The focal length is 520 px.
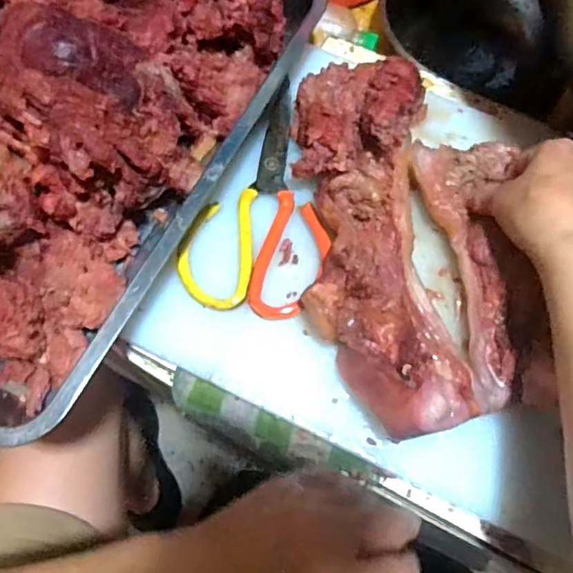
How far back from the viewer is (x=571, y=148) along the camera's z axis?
0.352m

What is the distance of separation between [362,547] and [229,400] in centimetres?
15.8

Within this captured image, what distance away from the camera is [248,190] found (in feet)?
1.424

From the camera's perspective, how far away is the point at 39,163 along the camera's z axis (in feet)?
1.180

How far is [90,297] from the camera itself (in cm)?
35.6

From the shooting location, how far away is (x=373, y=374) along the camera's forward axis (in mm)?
347

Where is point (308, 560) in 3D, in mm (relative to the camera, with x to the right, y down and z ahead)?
(11, 140, 268)

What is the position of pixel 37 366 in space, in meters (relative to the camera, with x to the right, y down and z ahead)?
(-0.173, 0.055, 0.365)

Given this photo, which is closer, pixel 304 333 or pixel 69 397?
pixel 69 397

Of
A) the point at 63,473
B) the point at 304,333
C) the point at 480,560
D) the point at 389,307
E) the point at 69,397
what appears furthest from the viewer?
the point at 480,560

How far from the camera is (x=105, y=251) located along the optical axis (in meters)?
0.387

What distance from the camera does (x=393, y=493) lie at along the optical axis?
38.2 centimetres

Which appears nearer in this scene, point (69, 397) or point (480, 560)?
point (69, 397)

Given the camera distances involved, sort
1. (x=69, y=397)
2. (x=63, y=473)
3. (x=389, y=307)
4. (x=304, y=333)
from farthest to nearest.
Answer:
(x=63, y=473) > (x=304, y=333) > (x=389, y=307) > (x=69, y=397)

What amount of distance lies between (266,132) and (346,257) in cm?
15.7

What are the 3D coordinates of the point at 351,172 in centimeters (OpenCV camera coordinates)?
(4.7, -8.2, 38.0)

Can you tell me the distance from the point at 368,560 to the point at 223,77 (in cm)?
36.8

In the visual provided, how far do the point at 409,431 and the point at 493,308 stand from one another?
117 mm

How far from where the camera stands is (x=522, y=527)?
357mm

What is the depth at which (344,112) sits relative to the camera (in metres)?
0.432

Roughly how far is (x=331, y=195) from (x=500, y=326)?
6.08 inches

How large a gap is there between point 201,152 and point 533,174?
25.8cm

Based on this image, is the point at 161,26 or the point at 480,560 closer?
the point at 161,26
